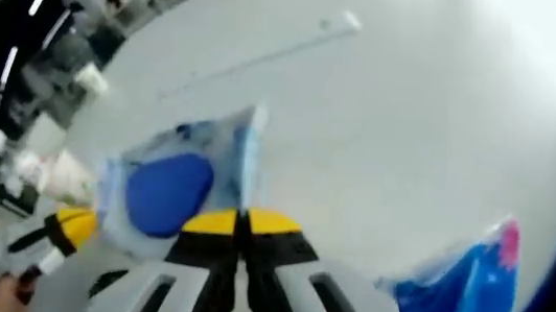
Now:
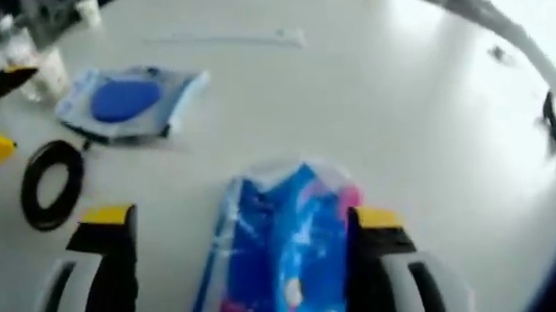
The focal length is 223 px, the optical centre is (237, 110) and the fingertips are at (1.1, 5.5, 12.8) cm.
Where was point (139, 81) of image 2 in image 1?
[174, 156]
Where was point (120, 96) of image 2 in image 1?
[161, 188]
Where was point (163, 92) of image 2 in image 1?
[214, 164]
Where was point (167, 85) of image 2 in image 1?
[214, 150]
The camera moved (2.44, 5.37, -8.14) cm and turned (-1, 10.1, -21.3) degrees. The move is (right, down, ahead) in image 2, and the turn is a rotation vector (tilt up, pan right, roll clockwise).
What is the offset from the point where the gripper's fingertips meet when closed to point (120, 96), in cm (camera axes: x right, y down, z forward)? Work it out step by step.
Match in image 1: (161, 188)
Lens distortion: too large to triangulate
Depth ≈ 25.5 cm
Right of the camera ≈ -14.9 cm
Down from the camera ≈ -1.7 cm
From the fingertips = (right, down, depth) − fingertips = (-14.9, -1.7, 25.5) − (1.1, 5.5, 12.8) = (-16.0, -7.2, 12.7) cm
Between the fingers? no
